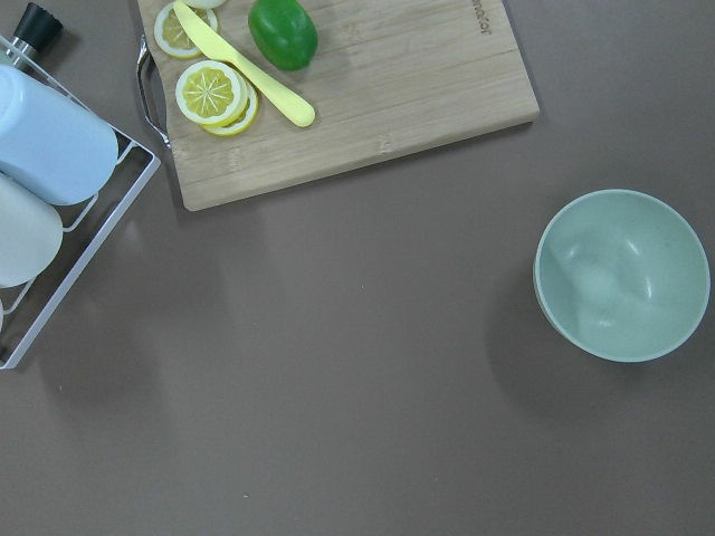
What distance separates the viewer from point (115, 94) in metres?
0.49

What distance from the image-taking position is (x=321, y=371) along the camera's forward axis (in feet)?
1.48

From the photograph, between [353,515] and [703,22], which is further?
[703,22]

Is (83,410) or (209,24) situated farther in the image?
(209,24)

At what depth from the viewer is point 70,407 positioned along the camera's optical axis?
0.45 m

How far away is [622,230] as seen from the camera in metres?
0.45

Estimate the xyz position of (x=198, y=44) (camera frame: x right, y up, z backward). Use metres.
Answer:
(-0.145, 0.206, -0.472)

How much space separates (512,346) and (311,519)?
0.740 feet

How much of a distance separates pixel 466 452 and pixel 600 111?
33.5cm

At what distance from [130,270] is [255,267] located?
114 millimetres

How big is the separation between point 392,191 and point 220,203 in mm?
158

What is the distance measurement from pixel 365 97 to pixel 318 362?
24.2 centimetres

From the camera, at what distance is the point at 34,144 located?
0.34m

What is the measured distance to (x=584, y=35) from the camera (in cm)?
49.5

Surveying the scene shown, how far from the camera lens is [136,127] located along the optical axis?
0.49 m

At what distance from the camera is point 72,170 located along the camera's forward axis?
14.46 inches

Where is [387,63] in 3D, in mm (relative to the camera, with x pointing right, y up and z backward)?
(27, 191, -477)

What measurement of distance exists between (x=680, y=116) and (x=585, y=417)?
0.29 m

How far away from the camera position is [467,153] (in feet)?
1.57

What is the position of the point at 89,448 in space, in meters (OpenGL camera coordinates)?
(-0.231, -0.154, -0.446)

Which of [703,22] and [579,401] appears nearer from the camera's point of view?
[579,401]
